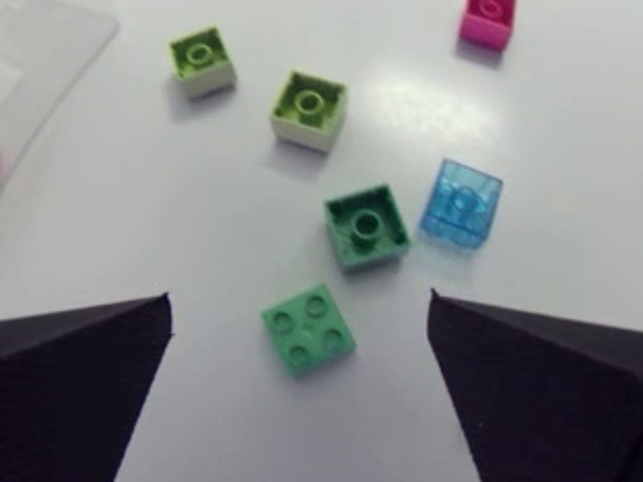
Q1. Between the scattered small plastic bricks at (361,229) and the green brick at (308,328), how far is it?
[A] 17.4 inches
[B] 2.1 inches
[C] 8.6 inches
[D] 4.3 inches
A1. B

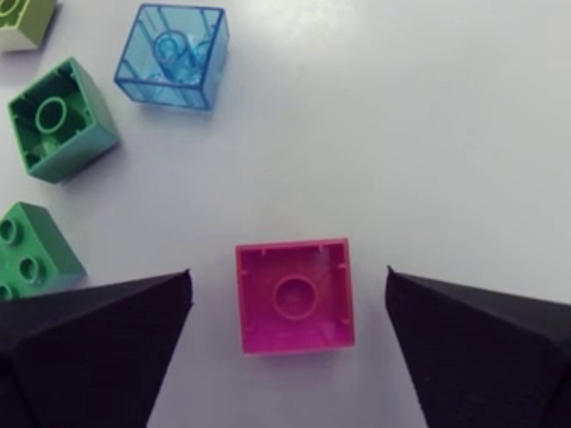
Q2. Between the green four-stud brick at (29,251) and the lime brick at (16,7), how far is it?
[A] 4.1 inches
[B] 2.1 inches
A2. A

